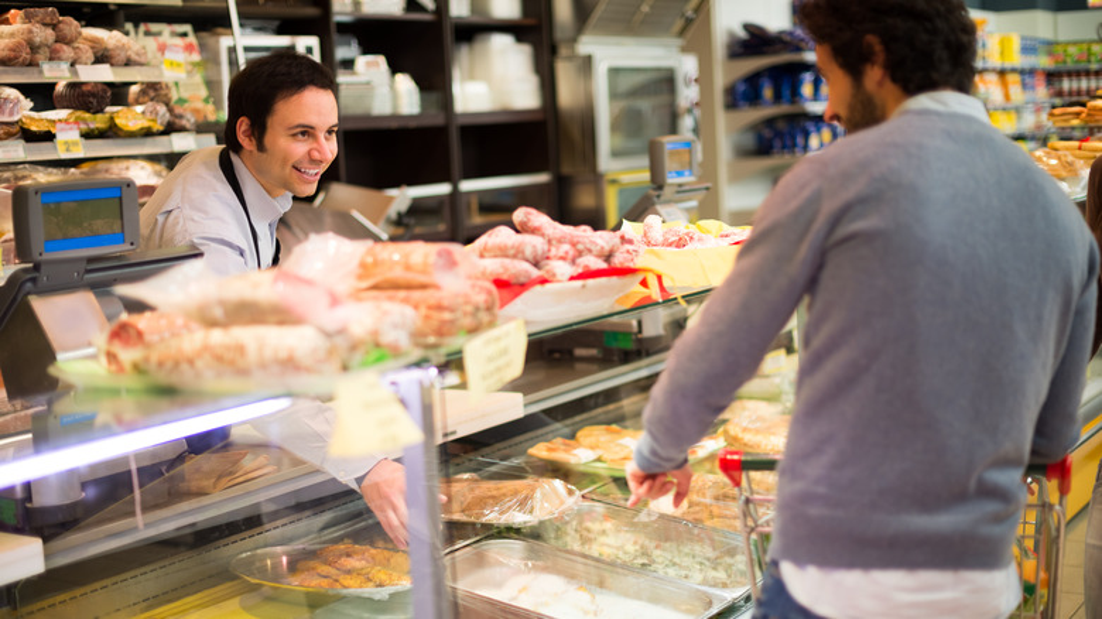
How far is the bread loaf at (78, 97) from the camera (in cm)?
382.4
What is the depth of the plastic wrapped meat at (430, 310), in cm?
127.9
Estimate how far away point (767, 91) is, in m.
7.352
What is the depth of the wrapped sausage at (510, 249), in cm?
168.5
